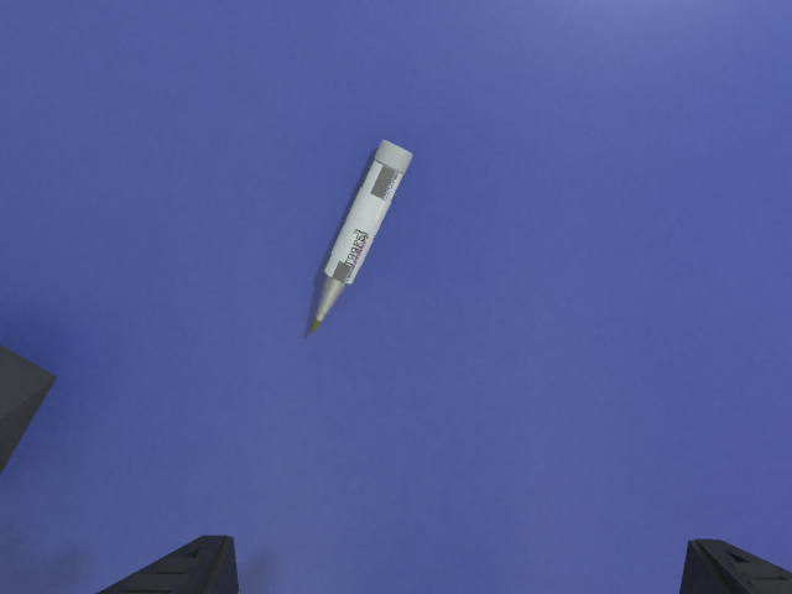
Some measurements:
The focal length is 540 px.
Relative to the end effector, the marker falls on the left.
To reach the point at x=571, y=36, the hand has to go right.
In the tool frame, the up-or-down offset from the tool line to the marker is 1.5 in up.
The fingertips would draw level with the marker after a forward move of 7.2 in.
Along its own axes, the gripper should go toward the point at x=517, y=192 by 1.9 in to the right and 2.1 in up.
